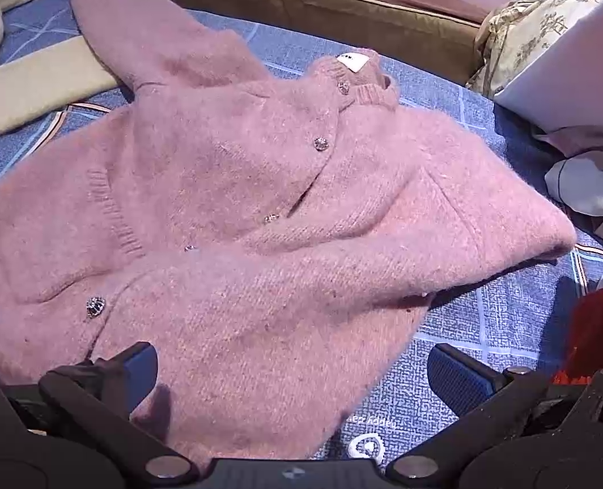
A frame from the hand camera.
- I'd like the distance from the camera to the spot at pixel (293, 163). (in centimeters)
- 35.3 cm
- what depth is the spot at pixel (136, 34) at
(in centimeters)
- 46.5 cm
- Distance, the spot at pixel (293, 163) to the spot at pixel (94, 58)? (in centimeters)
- 32.7 cm
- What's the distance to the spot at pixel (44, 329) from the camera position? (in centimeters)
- 21.6 cm
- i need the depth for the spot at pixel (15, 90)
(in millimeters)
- 402 mm
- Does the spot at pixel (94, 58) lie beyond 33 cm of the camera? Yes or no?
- yes
